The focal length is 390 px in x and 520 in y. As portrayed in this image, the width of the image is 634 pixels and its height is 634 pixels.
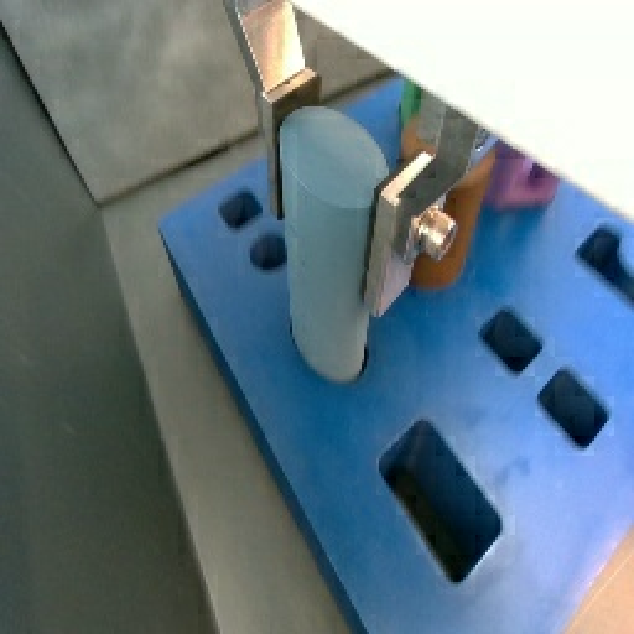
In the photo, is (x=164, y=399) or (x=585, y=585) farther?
(x=164, y=399)

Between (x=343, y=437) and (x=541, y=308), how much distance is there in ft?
0.368

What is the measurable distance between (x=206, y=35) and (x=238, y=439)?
26.1 centimetres

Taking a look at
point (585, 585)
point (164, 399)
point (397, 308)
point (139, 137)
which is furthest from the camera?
point (139, 137)

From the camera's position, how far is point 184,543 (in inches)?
7.43

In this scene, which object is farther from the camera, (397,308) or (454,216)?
(397,308)

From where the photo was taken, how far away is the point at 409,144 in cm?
17.1

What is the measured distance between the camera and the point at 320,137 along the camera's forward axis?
0.134m

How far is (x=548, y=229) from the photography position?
0.707ft

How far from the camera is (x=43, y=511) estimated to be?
0.123 meters

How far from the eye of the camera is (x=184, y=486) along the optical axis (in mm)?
205

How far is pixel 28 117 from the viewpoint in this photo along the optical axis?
26.5 cm

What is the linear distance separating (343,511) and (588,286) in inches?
6.04

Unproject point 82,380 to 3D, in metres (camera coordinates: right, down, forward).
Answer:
(-0.106, 0.021, 0.179)

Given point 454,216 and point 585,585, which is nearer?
point 585,585

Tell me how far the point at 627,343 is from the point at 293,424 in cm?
15.8

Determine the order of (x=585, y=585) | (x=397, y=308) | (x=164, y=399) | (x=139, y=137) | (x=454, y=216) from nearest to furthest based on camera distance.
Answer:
(x=585, y=585) → (x=454, y=216) → (x=397, y=308) → (x=164, y=399) → (x=139, y=137)

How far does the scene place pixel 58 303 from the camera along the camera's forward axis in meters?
0.191

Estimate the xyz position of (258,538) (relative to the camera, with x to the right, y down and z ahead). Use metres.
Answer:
(-0.025, 0.081, 0.191)

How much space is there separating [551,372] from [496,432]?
3.7cm

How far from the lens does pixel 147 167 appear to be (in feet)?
1.053

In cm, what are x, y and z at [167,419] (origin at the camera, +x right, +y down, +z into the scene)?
(-8.2, 4.3, 22.4)

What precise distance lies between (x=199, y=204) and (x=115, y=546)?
144 millimetres
